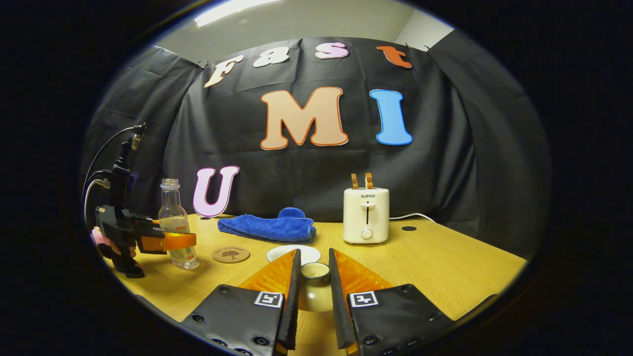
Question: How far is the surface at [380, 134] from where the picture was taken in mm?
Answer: 593 mm, roughly.

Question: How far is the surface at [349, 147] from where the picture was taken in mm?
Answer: 619 mm, roughly.

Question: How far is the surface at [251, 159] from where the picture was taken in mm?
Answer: 697 mm, roughly.

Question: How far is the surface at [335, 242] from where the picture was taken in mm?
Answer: 433 mm, roughly.

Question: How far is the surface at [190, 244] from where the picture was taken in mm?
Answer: 202 mm, roughly.

